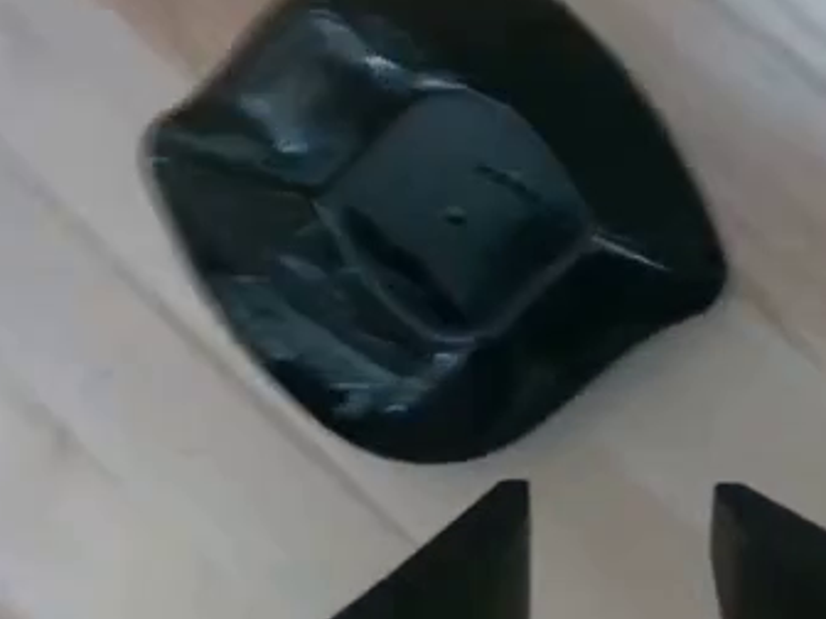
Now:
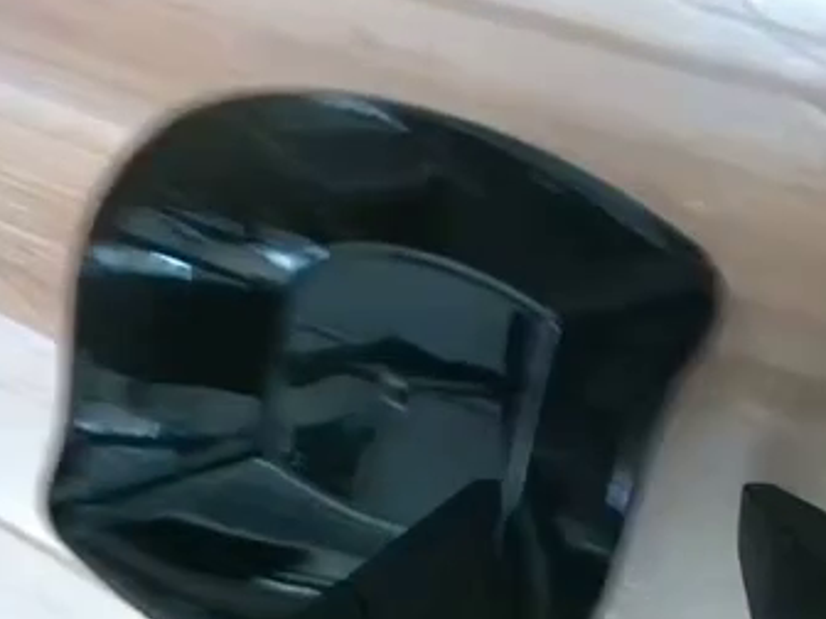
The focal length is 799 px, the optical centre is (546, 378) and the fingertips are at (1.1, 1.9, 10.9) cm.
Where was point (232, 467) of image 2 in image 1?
[293, 192]
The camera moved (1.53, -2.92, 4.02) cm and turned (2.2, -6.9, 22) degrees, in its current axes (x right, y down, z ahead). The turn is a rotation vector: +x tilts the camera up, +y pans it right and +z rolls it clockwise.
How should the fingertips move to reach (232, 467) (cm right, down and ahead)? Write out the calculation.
Match in image 1: (293, 192)
Lens distortion: small
With the camera's turn undone = (293, 192) rotated by (-2.2, 6.9, -22) degrees = (352, 315)
Shift in y = 315 - 467 = -152 px
Pixels from centre = 315 - 378 = -63 px
Depth = (focal length * move down - pixels from centre * move ahead) / shift = (799 * (-2.92) - (-63) * 4.02) / (-152) = (-2333.08 - (-253.26)) / (-152) = -2079.82 / (-152) = 13.7 cm
Right of the camera = (x - centre x) * depth / focal length = (232 - 546) * 13.7 / 799 = -5.4 cm
Down from the camera = (y - centre y) * depth / focal length = (467 - 378) * 13.7 / 799 = 1.5 cm
Offset = (right, down, depth) - fingertips = (-5.4, 1.5, 13.7) - (1.1, 1.9, 10.9) = (-6.5, -0.4, 2.8) cm
Between the fingers? no
